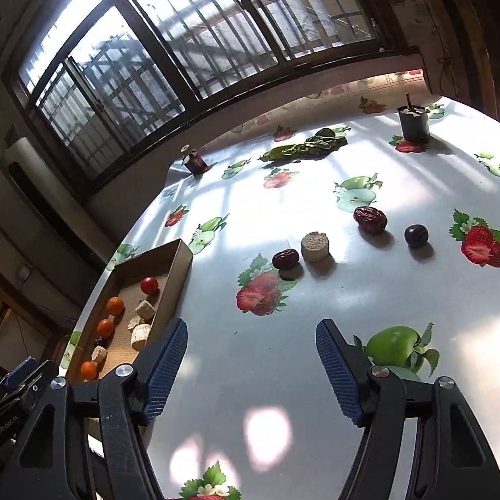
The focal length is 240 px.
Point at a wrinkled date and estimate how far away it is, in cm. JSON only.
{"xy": [284, 260], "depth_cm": 27.6}
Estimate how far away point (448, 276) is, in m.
0.175
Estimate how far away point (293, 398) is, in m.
0.180
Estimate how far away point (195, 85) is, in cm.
121.4
